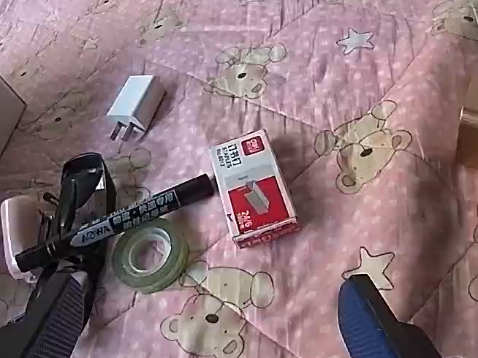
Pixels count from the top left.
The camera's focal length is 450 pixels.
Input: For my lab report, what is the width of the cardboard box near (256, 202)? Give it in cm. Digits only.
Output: 3.6
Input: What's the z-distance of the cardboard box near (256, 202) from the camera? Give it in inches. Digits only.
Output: 9.8
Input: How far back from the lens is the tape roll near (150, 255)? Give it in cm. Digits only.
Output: 27.7
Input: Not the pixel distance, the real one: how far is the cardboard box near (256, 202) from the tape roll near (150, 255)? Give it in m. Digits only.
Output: 0.077
